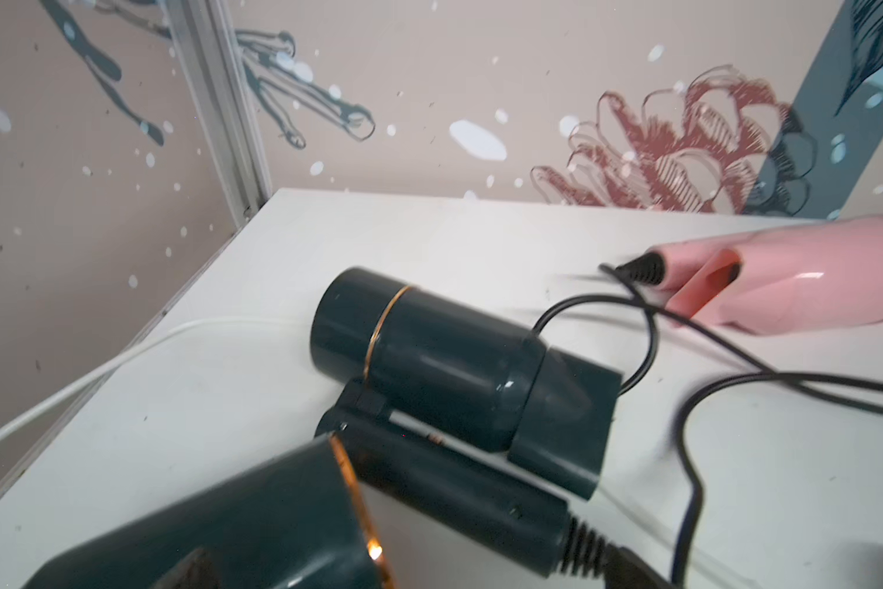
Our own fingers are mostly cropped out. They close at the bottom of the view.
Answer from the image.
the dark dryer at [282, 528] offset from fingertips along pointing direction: 0.023 m
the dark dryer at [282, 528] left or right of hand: left
